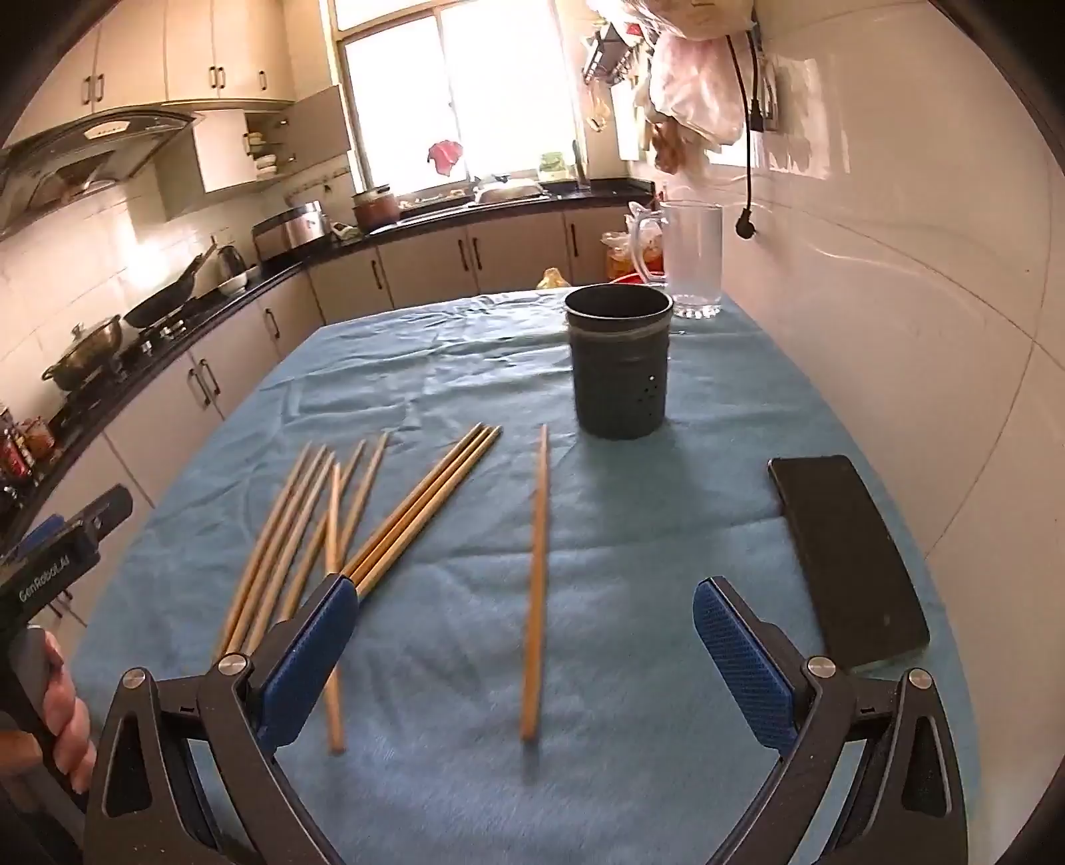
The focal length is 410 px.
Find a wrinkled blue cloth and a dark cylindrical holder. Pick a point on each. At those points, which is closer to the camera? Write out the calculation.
Wrinkled blue cloth: at (645, 767), depth: about 13.5 cm
Dark cylindrical holder: at (619, 325), depth: about 24.7 cm
Comparison: 13.5 < 24.7
Closer: wrinkled blue cloth
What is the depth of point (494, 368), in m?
0.424
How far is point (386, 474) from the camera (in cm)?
31.5
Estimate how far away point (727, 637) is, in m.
0.084
